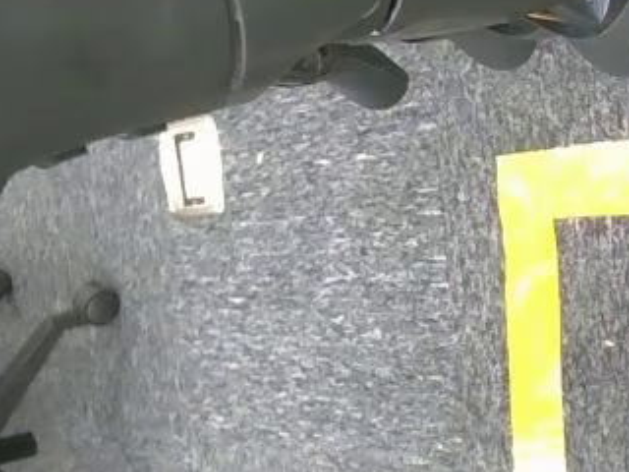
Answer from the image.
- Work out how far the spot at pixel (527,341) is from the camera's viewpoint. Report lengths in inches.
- The spot at pixel (527,341) sits 30.2 in from the camera.
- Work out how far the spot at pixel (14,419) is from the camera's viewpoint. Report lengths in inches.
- The spot at pixel (14,419) sits 63.9 in from the camera.
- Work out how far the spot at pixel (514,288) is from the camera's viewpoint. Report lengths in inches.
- The spot at pixel (514,288) sits 30.4 in from the camera.
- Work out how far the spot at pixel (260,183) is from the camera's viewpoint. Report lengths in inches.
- The spot at pixel (260,183) sits 41.6 in from the camera.
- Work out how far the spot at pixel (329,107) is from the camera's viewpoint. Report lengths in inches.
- The spot at pixel (329,107) sits 37.5 in from the camera.
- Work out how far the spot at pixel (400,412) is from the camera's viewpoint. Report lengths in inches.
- The spot at pixel (400,412) sits 35.7 in from the camera.
